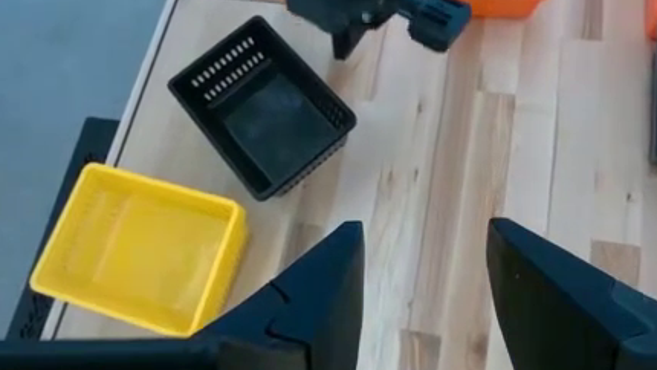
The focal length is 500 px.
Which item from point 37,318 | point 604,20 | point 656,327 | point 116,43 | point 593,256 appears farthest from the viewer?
point 116,43

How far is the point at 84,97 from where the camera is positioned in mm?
1667

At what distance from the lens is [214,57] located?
0.503 metres

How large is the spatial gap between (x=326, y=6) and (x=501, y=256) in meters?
0.271

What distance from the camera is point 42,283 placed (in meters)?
0.437

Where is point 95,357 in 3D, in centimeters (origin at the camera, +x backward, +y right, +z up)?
(-3.8, -1.7, -1.2)

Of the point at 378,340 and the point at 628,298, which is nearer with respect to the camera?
the point at 628,298

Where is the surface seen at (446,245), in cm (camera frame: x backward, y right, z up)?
(-49.2, 12.0, -6.1)

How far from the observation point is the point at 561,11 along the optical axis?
0.539 m

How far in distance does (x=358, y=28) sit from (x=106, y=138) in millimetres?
662

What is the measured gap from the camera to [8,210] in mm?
1594

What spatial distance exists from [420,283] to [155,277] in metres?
0.251

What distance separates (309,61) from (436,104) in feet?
0.490

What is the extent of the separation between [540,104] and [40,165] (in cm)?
157.2

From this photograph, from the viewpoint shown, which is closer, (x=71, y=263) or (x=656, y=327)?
(x=656, y=327)

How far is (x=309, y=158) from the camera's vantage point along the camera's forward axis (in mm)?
499

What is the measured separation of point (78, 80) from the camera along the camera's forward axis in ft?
5.555

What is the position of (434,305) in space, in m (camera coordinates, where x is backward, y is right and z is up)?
(-0.479, 0.104, -0.116)

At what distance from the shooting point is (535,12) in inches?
21.47

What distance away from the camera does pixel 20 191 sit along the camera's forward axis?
160.4cm

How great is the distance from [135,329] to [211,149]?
0.195 meters

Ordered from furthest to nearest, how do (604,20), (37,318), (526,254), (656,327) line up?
(37,318) > (604,20) > (526,254) > (656,327)

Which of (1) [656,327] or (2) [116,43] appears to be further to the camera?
(2) [116,43]
